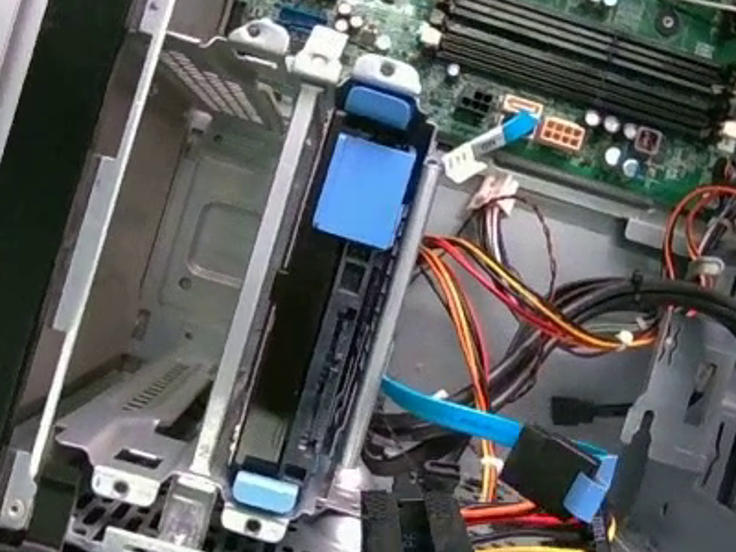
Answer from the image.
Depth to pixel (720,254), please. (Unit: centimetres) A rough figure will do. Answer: 32 centimetres
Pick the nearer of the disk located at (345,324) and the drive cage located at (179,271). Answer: The disk
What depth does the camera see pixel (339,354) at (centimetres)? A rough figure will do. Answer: 20 centimetres
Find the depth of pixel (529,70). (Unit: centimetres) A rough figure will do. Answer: 33 centimetres
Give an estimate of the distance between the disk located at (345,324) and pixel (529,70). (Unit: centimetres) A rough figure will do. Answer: 18 centimetres
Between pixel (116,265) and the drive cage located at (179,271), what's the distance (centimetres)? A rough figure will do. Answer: 6 centimetres
